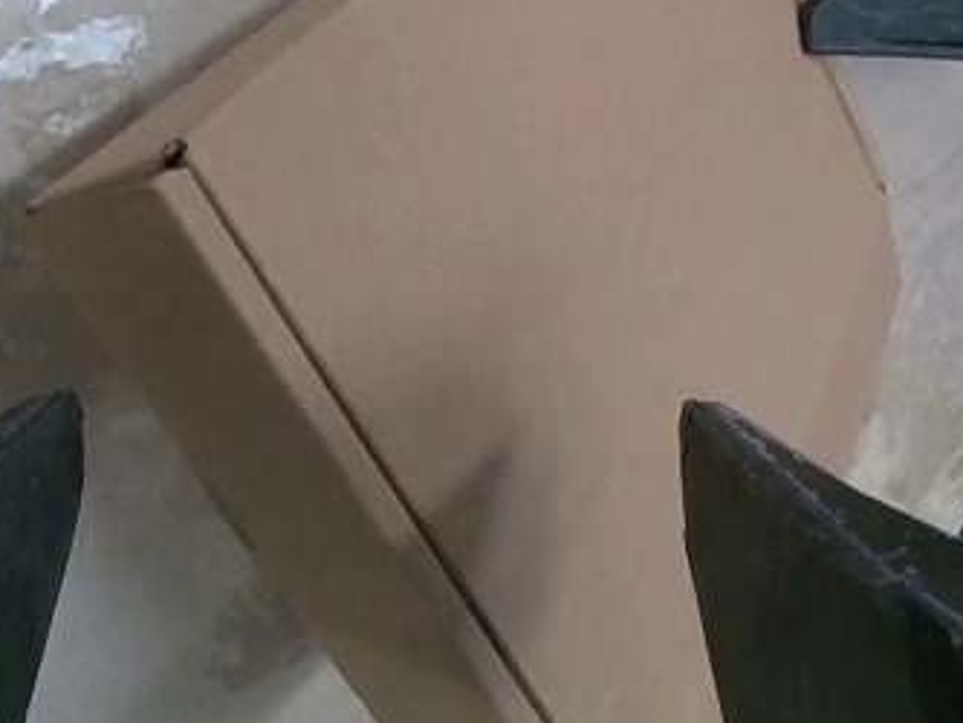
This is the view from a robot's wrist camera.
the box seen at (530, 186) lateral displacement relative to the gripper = Right: 2 cm
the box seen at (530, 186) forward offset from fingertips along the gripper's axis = 5 cm
